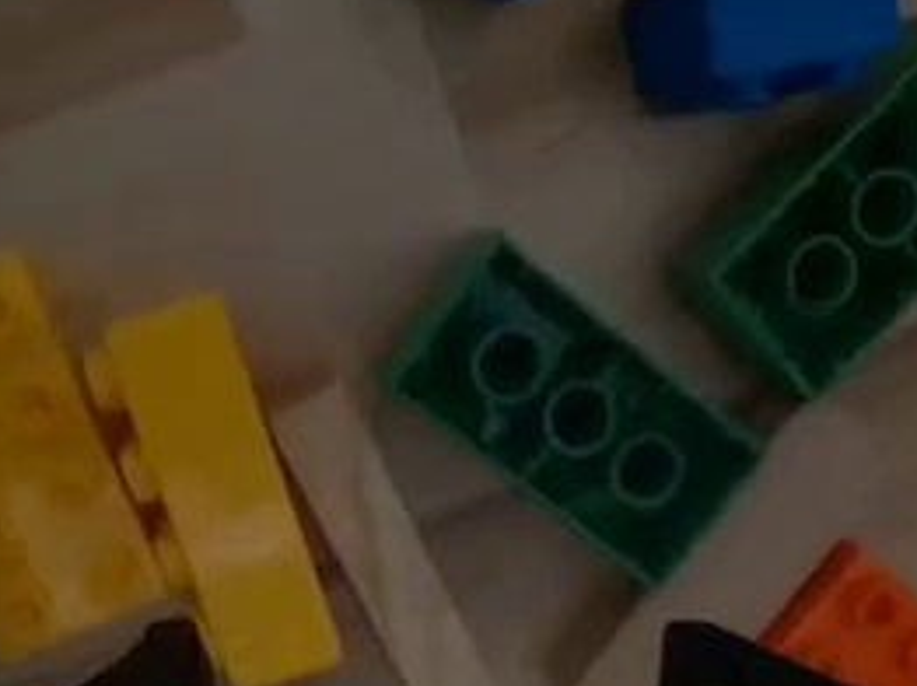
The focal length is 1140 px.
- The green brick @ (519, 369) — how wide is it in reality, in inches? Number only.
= 1.2
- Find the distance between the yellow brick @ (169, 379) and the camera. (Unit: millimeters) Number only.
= 175
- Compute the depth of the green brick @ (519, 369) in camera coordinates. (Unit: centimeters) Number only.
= 19.3
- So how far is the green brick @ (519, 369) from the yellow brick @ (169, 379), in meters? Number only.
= 0.059
